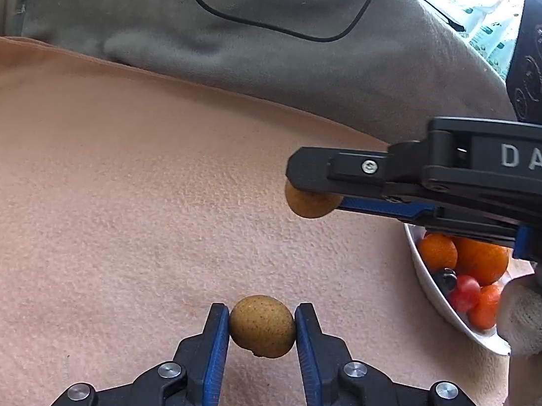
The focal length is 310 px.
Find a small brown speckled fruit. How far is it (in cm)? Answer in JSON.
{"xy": [261, 323], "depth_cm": 11.1}
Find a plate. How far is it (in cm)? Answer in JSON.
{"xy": [517, 267], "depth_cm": 35.7}
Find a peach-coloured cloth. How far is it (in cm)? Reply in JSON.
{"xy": [63, 223], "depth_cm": 13.9}
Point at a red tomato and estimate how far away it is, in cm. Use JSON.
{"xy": [462, 299], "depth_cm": 20.0}
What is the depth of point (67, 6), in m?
0.183
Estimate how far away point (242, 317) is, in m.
0.114
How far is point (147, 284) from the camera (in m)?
0.141
